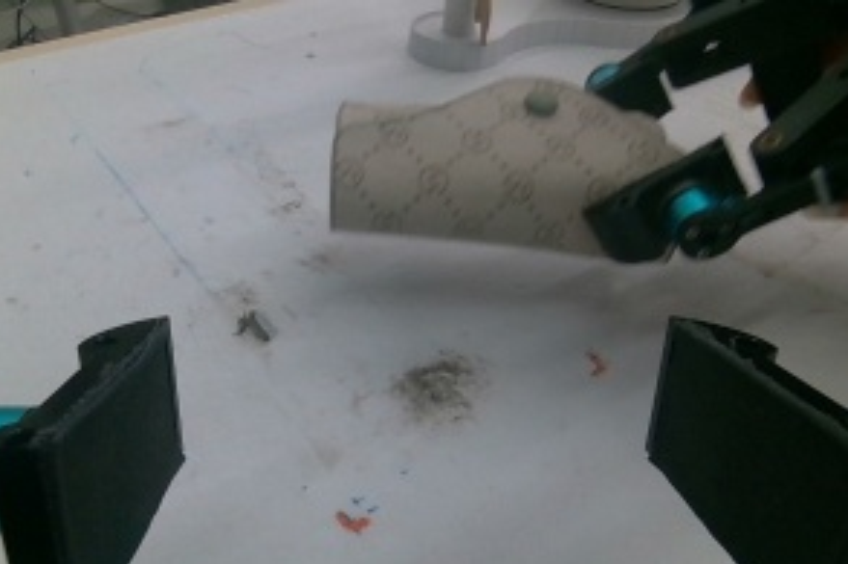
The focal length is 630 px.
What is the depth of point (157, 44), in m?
0.389
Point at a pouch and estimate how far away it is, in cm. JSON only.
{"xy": [484, 166], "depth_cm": 19.2}
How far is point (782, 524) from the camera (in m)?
0.076
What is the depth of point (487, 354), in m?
0.211
